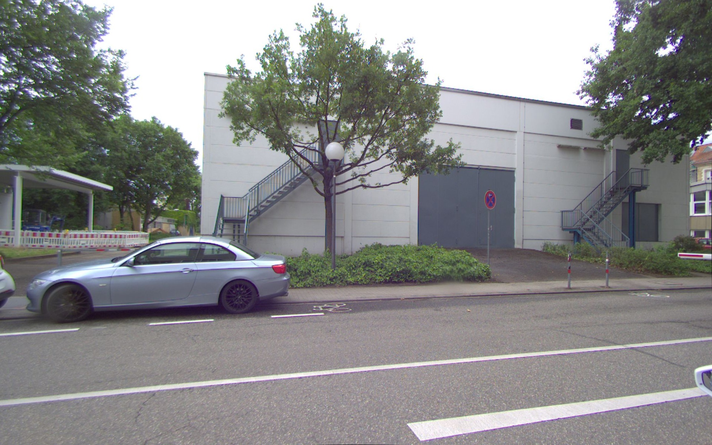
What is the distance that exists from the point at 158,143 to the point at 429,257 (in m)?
39.2

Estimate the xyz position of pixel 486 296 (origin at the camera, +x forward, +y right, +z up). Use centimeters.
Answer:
(885, 309, -167)

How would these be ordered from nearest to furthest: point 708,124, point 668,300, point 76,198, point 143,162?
point 668,300 → point 708,124 → point 76,198 → point 143,162

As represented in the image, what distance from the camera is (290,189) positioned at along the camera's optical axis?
1669 cm

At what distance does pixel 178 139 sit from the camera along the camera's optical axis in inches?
1640

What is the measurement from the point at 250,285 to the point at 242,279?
0.18 metres

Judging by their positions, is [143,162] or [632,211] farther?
[143,162]

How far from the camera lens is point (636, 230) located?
2090cm

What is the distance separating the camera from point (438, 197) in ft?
62.1

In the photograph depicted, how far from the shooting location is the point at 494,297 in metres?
8.74

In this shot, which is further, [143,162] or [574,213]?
[143,162]

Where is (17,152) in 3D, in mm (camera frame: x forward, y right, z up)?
(14009, -13107, 2675)

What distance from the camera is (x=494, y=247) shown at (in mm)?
18035

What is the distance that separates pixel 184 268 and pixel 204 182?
10.00 meters

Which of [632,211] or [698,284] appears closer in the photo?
[698,284]

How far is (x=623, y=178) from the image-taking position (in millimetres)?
21897

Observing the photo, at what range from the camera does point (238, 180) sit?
1604cm

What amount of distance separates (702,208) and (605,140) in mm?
25054

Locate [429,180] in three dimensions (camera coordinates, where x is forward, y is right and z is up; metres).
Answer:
(18.76, 3.62, 2.20)

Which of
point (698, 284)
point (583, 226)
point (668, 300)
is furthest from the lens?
point (583, 226)

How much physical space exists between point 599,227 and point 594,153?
5990 millimetres

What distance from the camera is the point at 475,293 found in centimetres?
921

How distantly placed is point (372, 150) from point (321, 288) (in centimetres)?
719
